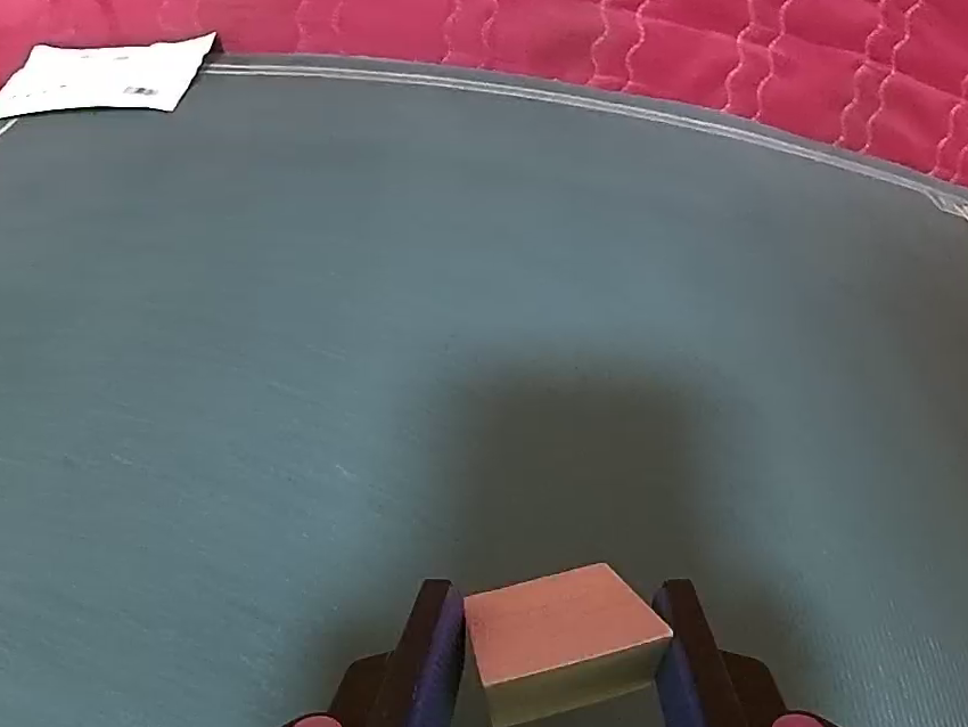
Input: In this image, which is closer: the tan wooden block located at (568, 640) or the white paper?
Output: The tan wooden block.
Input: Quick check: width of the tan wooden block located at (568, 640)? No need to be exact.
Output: 31 millimeters.
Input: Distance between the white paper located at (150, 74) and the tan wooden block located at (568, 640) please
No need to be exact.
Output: 412 millimeters.
